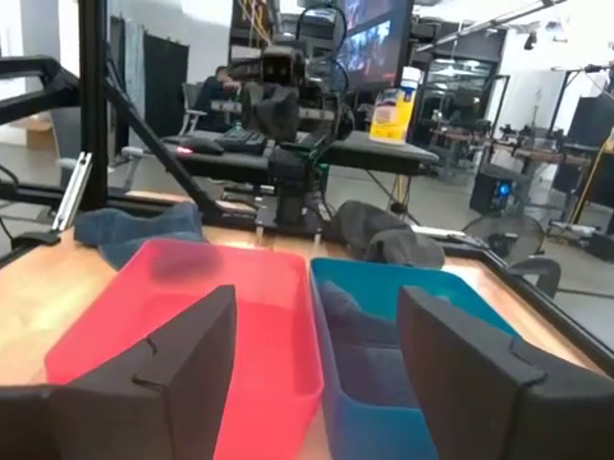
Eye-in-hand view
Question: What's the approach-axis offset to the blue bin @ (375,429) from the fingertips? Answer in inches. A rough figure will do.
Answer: 4 inches

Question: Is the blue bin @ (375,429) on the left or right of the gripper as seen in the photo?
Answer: right

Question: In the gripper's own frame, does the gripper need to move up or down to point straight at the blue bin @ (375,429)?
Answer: down

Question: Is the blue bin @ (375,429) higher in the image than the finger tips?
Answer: no

